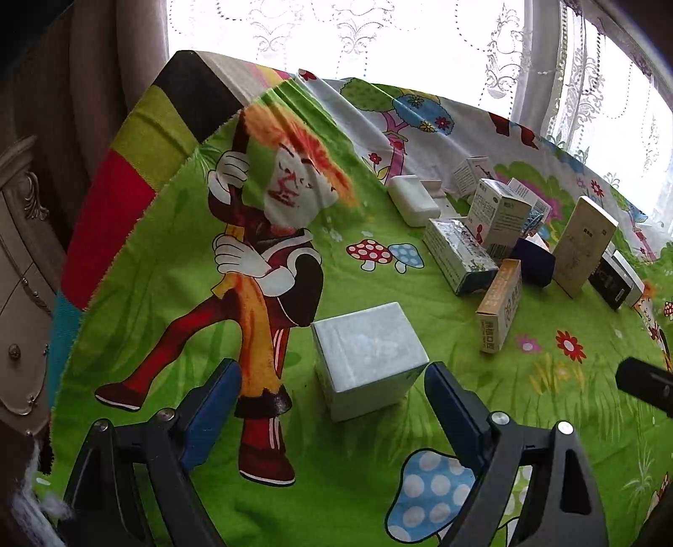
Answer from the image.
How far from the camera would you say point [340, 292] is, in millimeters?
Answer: Looking through the camera, point [340, 292] is about 179 millimeters away.
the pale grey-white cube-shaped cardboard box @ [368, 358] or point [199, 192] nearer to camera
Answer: Depth-wise, of the pale grey-white cube-shaped cardboard box @ [368, 358] and point [199, 192], the nearer is the pale grey-white cube-shaped cardboard box @ [368, 358].
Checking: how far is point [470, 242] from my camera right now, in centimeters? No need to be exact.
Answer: The z-distance from the camera to point [470, 242] is 19 centimeters.
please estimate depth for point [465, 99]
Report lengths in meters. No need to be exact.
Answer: The range from the camera to point [465, 99] is 0.32 meters.
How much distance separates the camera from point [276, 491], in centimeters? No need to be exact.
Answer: In camera coordinates, point [276, 491] has a depth of 9 centimeters.
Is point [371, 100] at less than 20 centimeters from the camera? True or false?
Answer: False.
